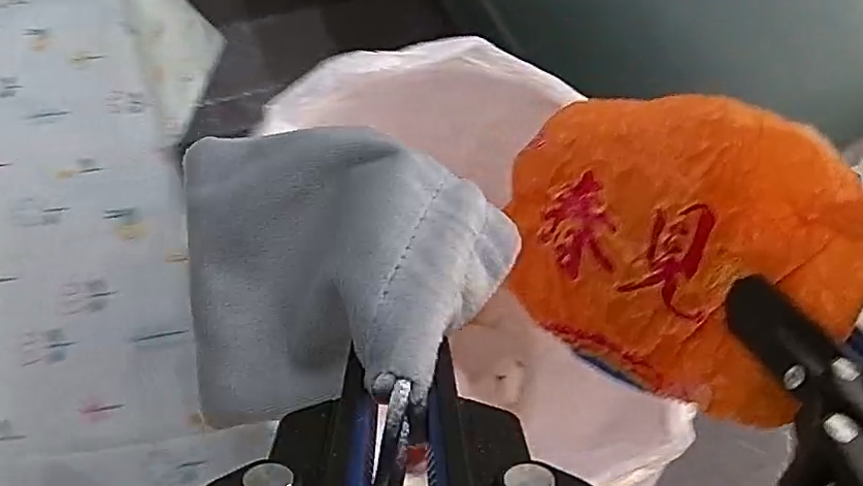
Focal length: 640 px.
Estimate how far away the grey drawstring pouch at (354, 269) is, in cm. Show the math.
Actual size ~ 7.4 cm
Opposite edges: (189, 285), (516, 254)
Size in pixels = sqrt((516 - 189)**2 + (285 - 254)**2) = 328 px
Depth = focal length * actual size / size in pixels = 640 * 7.4 / 328 = 14.4 cm
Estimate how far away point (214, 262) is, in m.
0.139
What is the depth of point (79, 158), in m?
0.288
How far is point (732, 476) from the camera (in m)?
0.765
